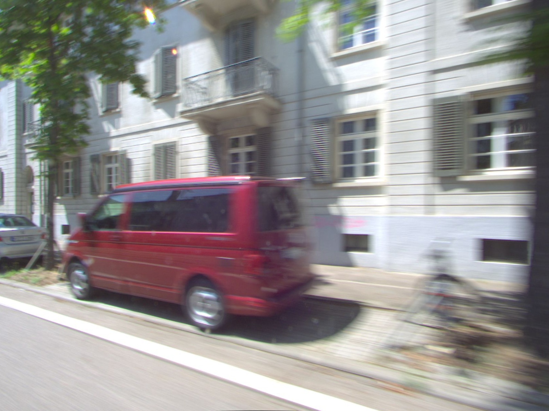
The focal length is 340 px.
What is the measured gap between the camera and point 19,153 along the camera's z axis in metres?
17.4

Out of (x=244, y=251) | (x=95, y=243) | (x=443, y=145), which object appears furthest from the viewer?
(x=443, y=145)

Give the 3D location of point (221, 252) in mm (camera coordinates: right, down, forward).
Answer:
(-667, 563, 4145)

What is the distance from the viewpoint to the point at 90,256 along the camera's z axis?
551 cm

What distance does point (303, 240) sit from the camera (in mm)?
4767

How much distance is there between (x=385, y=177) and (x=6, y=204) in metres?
19.9

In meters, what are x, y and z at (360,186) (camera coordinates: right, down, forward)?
(2.15, -0.47, 8.64)

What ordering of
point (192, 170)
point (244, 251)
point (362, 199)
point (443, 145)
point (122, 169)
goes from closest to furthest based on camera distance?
point (244, 251) → point (443, 145) → point (362, 199) → point (192, 170) → point (122, 169)

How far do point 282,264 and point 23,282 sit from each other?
252 inches

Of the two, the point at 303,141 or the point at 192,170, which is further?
the point at 192,170

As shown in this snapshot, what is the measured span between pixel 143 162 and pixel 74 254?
24.7ft

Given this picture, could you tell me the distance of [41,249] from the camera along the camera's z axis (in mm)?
8100

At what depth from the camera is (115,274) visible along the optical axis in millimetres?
5200

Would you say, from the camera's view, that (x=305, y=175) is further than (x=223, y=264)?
Yes

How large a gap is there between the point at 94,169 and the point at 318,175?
33.6 feet

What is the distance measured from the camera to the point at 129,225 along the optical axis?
5075mm

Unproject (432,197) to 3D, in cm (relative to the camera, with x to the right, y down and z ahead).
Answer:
(350, -18, 767)

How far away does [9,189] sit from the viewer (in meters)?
17.6

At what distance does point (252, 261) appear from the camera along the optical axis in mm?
4018

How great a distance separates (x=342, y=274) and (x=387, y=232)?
4.70 feet

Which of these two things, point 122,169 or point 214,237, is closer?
point 214,237

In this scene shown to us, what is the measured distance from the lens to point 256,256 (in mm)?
4019

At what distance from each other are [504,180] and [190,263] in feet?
21.0
